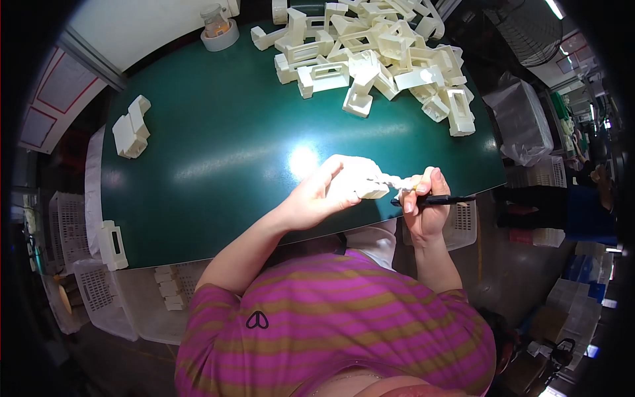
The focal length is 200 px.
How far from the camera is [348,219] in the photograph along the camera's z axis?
0.38 m

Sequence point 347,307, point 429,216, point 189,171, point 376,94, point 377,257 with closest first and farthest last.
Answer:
1. point 347,307
2. point 429,216
3. point 189,171
4. point 376,94
5. point 377,257

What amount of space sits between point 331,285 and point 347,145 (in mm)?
258

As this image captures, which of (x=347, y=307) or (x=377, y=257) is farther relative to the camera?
(x=377, y=257)

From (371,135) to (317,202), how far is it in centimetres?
22.1

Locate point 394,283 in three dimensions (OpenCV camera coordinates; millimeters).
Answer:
(109, 117, 269)

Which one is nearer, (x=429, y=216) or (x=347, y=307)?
(x=347, y=307)

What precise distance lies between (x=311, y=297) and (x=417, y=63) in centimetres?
54.8

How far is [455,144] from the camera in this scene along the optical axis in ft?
1.32

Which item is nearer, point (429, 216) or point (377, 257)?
point (429, 216)

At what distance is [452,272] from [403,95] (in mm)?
393

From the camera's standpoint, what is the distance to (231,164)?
36.0 cm

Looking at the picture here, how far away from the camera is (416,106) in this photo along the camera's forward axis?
1.307ft

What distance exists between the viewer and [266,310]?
0.696 ft

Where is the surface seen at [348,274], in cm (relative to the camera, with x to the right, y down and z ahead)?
(4.0, 10.1, 27.3)

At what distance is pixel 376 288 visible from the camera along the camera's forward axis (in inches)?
9.67

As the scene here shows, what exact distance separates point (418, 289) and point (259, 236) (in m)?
0.25

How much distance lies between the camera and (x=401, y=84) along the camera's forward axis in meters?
0.36

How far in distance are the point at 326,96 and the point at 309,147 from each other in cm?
12.2

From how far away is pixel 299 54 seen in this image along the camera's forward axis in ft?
1.16

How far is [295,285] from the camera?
0.826 ft

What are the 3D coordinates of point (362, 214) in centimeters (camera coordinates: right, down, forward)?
(7.9, 2.1, 37.5)

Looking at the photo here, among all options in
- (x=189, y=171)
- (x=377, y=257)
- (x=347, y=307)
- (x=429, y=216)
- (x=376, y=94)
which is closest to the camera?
(x=347, y=307)
